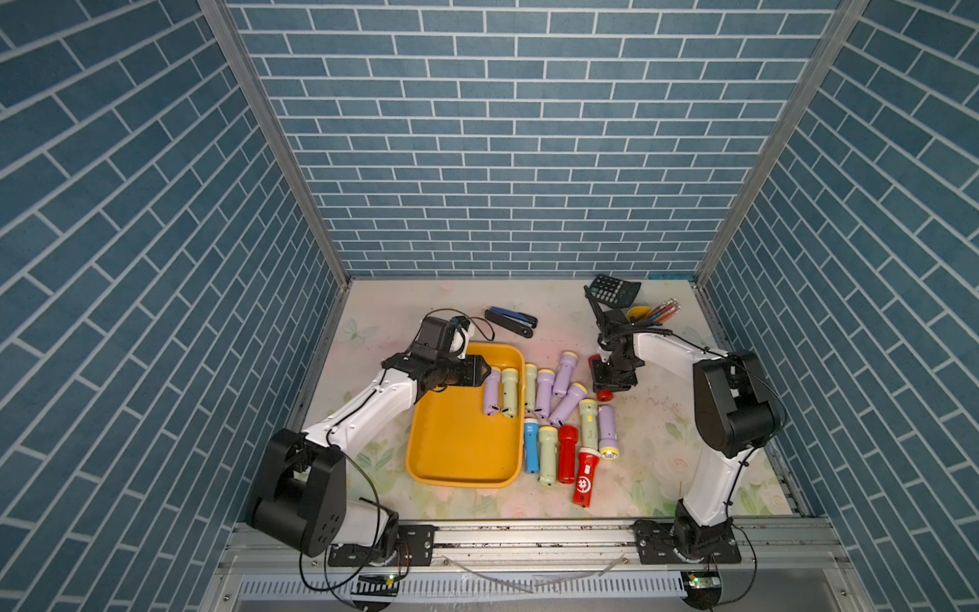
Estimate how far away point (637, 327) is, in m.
0.74
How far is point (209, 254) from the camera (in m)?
0.72
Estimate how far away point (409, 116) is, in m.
0.89
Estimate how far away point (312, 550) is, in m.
0.43
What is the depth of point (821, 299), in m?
0.80
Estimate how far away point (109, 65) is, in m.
0.53
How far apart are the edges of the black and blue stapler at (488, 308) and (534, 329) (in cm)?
15.4
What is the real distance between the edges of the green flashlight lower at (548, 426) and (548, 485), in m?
0.12
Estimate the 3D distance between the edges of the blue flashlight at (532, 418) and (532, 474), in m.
0.12
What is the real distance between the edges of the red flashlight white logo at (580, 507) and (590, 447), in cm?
12.3
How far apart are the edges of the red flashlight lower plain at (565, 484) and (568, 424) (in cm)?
12.9
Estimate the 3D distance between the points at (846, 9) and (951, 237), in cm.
48.9
